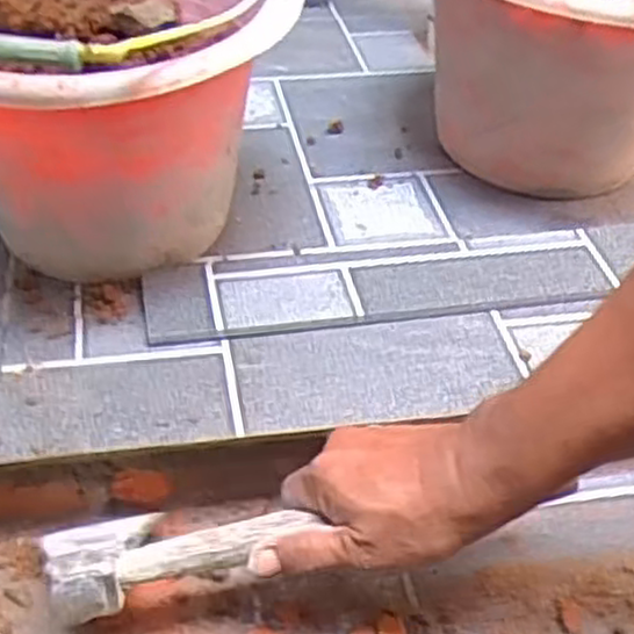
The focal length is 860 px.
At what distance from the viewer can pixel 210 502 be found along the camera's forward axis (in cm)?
58.8

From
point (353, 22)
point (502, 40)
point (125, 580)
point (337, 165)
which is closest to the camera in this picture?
point (125, 580)

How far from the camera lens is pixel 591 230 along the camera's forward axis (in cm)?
70.8

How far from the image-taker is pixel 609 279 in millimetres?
666

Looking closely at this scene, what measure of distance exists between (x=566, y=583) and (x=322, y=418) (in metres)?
0.191

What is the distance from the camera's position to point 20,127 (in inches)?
20.02

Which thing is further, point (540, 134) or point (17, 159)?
point (540, 134)

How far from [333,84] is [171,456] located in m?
0.501

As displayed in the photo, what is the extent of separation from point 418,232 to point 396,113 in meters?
0.207

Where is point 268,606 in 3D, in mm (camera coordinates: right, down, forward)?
(-31, 182, 543)

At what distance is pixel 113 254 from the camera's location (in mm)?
610

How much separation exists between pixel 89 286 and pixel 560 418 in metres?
0.354

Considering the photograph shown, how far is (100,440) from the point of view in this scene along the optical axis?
534mm

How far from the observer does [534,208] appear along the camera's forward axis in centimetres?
75.5

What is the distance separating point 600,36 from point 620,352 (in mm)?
317

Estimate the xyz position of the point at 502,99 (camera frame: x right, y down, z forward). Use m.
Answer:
(0.146, -0.172, 0.688)

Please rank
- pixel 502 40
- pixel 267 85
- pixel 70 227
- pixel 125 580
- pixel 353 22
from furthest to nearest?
pixel 353 22, pixel 267 85, pixel 502 40, pixel 70 227, pixel 125 580

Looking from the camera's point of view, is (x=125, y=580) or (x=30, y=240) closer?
(x=125, y=580)

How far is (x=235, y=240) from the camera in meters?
0.689

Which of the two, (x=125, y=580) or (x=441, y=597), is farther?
(x=441, y=597)

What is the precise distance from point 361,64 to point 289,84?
0.336 ft

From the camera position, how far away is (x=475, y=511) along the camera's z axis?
1.463 ft

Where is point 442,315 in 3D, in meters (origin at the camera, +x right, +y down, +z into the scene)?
(0.091, -0.001, 0.633)
